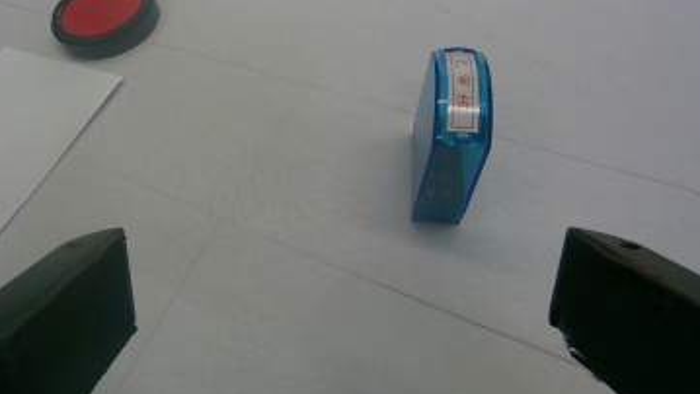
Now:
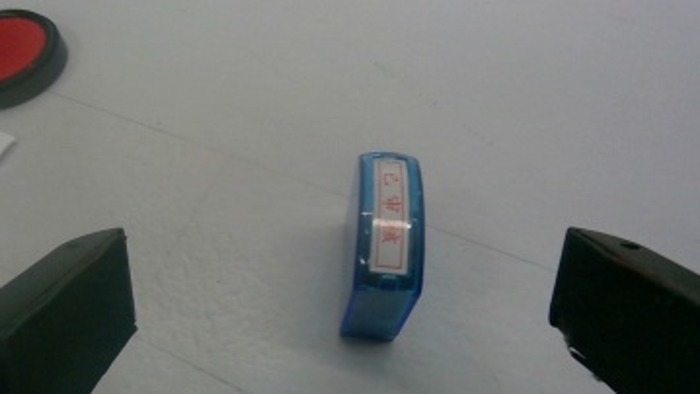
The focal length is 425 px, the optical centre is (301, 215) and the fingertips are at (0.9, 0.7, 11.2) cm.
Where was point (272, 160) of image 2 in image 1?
[344, 86]
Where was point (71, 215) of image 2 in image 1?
[174, 135]
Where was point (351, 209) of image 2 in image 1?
[426, 102]
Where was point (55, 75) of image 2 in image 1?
[151, 28]
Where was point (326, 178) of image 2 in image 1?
[392, 98]
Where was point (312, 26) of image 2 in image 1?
out of view
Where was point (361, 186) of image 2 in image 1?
[436, 77]
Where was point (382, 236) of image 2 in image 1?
[456, 104]
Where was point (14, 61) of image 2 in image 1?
[118, 16]
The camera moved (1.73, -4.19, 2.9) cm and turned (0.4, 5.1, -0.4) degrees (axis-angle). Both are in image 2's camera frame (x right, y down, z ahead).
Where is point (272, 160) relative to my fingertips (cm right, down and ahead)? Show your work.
In image 1: (344, 86)
Lens distortion: small
Corrected for the turn = (344, 86) rotated by (-0.4, -5.1, 0.4) degrees = (307, 90)
Disparity in y = 90 - 160 = -70 px
Pixels from centre = 90 - 215 = -125 px
Depth = (focal length · move down - pixels from centre · move ahead) / disparity = (425 · (-4.19) - (-125) · 2.9) / (-70) = (-1780.75 - (-362.5)) / (-70) = -1418.25 / (-70) = 20.3 cm
Right of the camera = (x - centre x) · depth / focal length = (272 - 301) · 20.3 / 425 = -1.4 cm
Down from the camera = (y - centre y) · depth / focal length = (160 - 215) · 20.3 / 425 = -2.6 cm
From the fingertips = (right, down, depth) - fingertips = (-1.4, -2.6, 20.3) - (0.9, 0.7, 11.2) = (-2.3, -3.3, 9.1) cm
Would the fingertips close on that exact spot? no
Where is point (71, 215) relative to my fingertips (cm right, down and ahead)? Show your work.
In image 1: (174, 135)
Lens distortion: small
Corrected for the turn = (174, 135) rotated by (-0.4, -5.1, 0.4) degrees = (132, 135)
Disparity in y = 135 - 215 = -80 px
Pixels from centre = 135 - 215 = -80 px
Depth = (focal length · move down - pixels from centre · move ahead) / disparity = (425 · (-4.19) - (-80) · 2.9) / (-80) = (-1780.75 - (-232)) / (-80) = -1548.75 / (-80) = 19.4 cm
Right of the camera = (x - centre x) · depth / focal length = (71 - 301) · 19.4 / 425 = -10.5 cm
Down from the camera = (y - centre y) · depth / focal length = (215 - 215) · 19.4 / 425 = 0.0 cm
From the fingertips = (right, down, depth) - fingertips = (-10.5, 0.0, 19.4) - (0.9, 0.7, 11.2) = (-11.4, -0.7, 8.2) cm
Would the fingertips close on that exact spot? no
